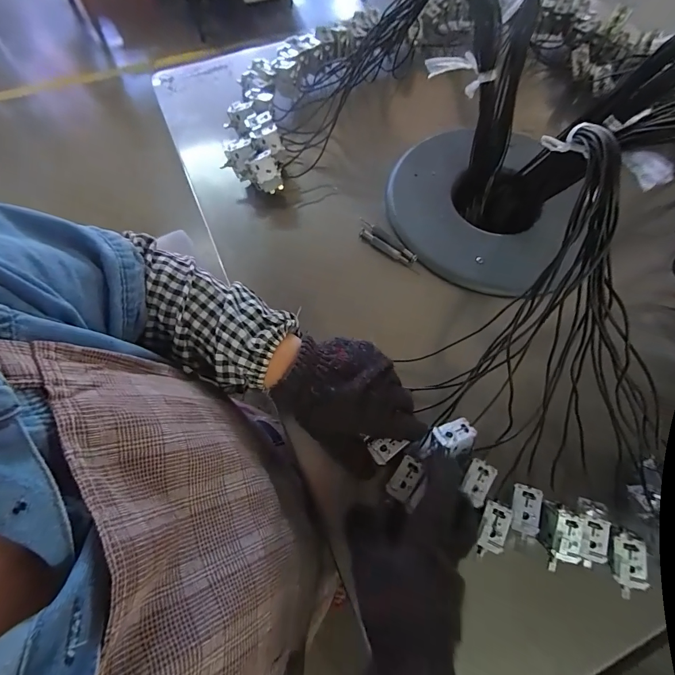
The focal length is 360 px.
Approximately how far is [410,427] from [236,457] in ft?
0.516

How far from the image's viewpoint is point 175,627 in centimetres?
17.7

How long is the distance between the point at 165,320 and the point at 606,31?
2.741 feet

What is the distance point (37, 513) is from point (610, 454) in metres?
0.488

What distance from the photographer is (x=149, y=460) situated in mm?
205

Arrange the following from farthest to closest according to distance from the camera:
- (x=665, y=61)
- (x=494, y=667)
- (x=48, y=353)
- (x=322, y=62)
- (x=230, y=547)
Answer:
1. (x=322, y=62)
2. (x=665, y=61)
3. (x=494, y=667)
4. (x=230, y=547)
5. (x=48, y=353)

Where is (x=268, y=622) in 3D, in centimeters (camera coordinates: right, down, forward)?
(-4.1, 17.2, 21.6)

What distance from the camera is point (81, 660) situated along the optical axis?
0.448ft

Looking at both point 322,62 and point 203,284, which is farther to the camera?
point 322,62

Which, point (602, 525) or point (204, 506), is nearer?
point (204, 506)

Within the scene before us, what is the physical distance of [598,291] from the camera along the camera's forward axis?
291 mm

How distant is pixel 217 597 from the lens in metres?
0.198

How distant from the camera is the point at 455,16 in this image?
694 mm

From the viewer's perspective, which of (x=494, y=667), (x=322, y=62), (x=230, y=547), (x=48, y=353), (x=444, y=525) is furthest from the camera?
(x=322, y=62)

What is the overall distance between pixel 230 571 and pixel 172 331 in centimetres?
19.3

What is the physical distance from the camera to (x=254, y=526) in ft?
0.782

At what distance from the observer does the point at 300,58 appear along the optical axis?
592 mm

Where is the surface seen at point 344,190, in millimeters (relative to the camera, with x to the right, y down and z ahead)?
(10, -224, 547)

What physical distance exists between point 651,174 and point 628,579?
339mm

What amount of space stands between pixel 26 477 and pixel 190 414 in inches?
3.99

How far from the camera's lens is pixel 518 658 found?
1.132 feet

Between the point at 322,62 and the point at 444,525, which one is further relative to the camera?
the point at 322,62

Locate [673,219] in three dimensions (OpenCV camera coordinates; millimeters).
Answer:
(519, -182, 555)
